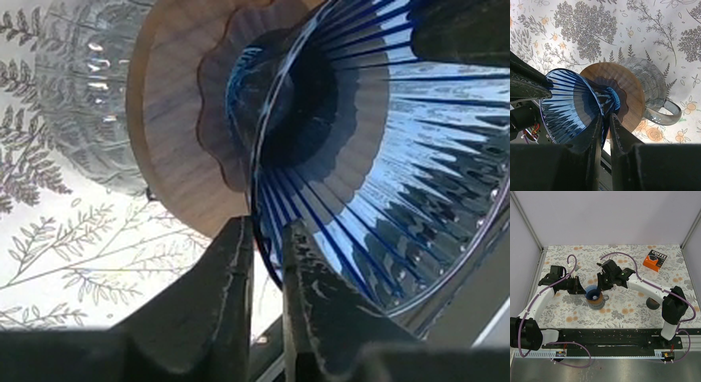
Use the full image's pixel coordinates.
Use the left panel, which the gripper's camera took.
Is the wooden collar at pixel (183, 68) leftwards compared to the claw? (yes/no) Yes.
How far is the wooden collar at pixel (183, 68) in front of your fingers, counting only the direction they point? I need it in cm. Approximately 5.1 centimetres.
